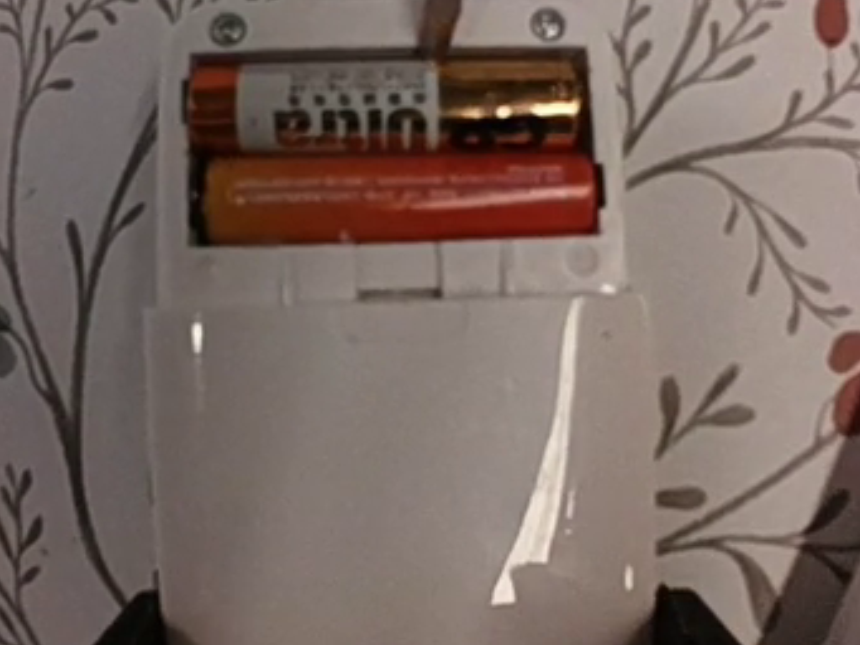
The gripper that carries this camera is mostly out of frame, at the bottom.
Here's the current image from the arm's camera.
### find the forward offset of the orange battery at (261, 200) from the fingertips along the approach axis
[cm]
1.9 centimeters

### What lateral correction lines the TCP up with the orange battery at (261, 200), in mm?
left: 17 millimeters

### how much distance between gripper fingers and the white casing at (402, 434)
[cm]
2.9 centimeters

